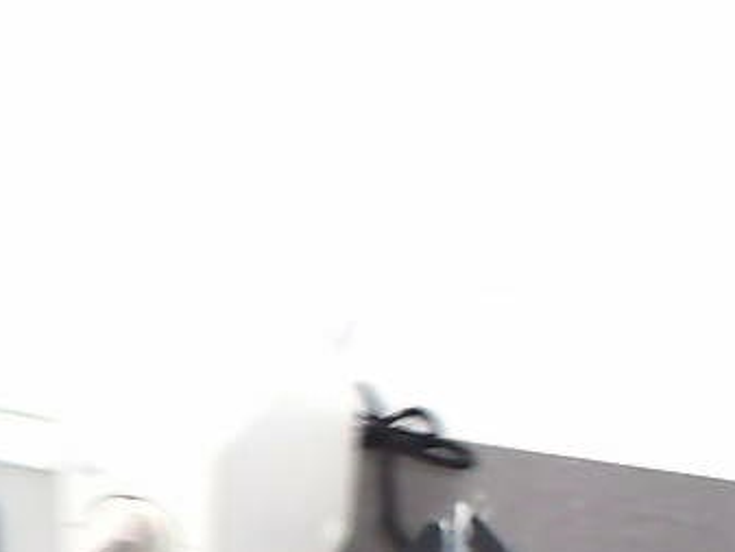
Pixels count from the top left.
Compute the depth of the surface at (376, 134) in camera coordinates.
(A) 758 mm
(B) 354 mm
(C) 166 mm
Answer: (A)
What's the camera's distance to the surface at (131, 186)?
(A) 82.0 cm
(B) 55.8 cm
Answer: (A)
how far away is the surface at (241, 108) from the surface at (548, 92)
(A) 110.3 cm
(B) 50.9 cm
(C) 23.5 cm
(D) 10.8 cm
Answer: (C)
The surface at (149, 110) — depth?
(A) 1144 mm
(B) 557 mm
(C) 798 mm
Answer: (C)
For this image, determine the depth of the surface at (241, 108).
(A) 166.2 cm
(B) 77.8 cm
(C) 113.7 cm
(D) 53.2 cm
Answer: (B)
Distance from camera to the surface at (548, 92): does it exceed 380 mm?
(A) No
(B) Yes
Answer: (B)
